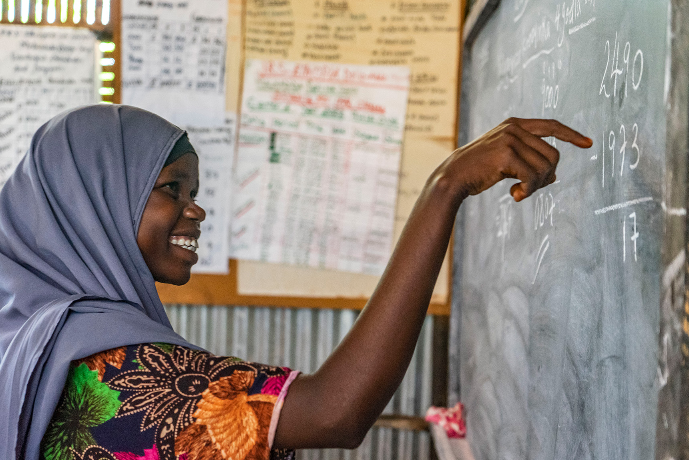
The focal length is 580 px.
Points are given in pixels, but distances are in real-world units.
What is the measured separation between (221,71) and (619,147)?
1.92 metres

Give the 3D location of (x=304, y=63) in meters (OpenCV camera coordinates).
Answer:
(-0.16, -0.68, 2.40)

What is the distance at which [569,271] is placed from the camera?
1022 millimetres

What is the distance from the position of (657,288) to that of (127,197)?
0.88 meters

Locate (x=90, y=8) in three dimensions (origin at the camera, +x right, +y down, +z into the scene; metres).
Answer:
(-1.10, -0.96, 2.52)

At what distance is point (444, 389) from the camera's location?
7.99 ft

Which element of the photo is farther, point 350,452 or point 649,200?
point 350,452

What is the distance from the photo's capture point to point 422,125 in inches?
93.4

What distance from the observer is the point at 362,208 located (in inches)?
94.0

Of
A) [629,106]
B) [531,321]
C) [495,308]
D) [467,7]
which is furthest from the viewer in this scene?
[467,7]

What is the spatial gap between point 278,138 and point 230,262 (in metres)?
0.56

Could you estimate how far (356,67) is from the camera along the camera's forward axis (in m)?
2.39

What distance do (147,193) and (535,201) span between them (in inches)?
31.6

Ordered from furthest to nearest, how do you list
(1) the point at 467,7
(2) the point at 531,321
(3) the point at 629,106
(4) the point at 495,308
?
(1) the point at 467,7
(4) the point at 495,308
(2) the point at 531,321
(3) the point at 629,106

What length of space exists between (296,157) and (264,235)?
0.35m

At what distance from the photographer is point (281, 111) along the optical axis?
94.8 inches

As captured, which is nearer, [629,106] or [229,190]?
[629,106]

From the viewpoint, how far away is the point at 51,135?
1116 mm

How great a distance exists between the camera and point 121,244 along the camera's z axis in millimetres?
1086

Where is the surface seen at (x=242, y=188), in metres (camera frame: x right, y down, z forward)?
(-0.43, -0.17, 2.41)

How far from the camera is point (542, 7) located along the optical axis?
1.27 metres

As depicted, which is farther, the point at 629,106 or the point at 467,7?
the point at 467,7

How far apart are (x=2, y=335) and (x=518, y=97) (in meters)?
1.25
